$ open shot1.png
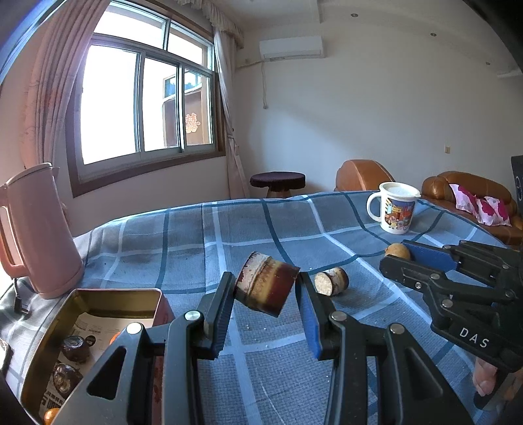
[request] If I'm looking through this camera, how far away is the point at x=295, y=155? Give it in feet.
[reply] Roughly 8ft
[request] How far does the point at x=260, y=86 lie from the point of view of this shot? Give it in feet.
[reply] Roughly 7ft
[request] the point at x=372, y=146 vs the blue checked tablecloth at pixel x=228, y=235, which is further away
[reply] The point at x=372, y=146
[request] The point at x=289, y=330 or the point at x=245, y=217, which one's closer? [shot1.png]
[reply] The point at x=289, y=330
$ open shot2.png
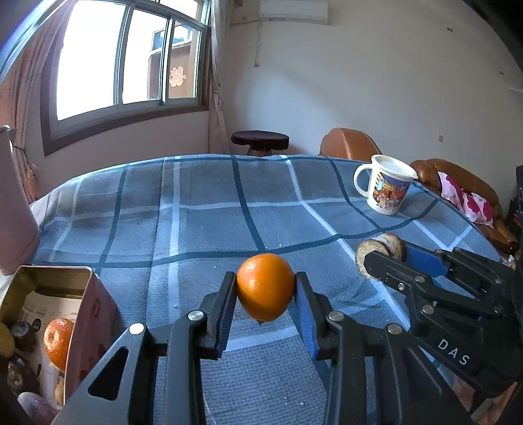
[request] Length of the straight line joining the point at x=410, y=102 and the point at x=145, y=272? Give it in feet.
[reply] Roughly 10ft
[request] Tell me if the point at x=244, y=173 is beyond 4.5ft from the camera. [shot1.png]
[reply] Yes
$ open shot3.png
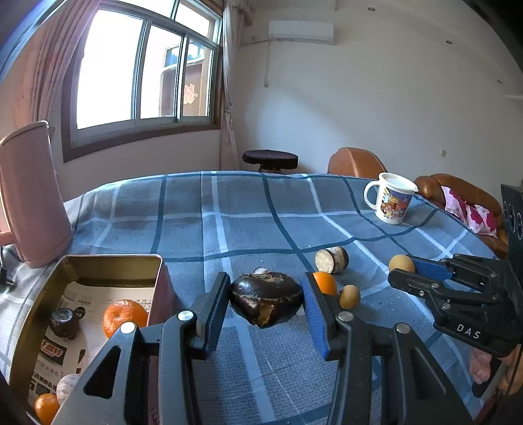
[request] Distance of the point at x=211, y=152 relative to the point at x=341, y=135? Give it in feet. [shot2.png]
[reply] Roughly 5ft
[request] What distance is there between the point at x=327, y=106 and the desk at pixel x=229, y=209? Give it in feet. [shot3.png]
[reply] Roughly 8ft
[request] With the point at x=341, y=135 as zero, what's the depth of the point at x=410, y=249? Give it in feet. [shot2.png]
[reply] Roughly -4ft
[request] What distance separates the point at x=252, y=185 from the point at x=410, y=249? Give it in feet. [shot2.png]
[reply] Roughly 1ft
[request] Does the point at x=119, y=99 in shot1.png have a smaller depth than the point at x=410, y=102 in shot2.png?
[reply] Yes
